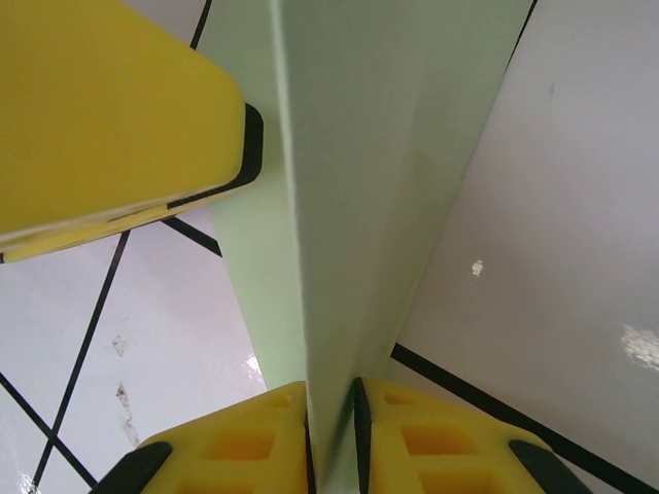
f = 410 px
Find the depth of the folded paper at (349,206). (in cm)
11.5 centimeters, roughly.
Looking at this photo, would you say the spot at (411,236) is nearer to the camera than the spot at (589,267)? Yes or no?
no
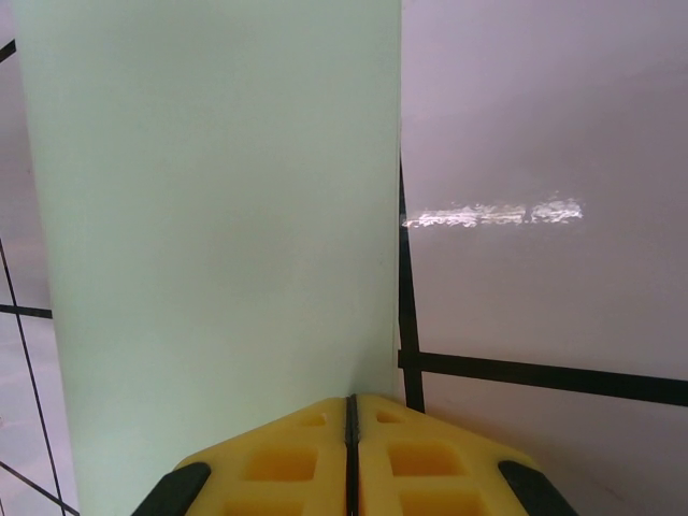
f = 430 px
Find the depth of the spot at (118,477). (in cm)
17.0 centimeters, roughly.
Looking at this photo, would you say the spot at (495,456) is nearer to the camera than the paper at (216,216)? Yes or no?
yes
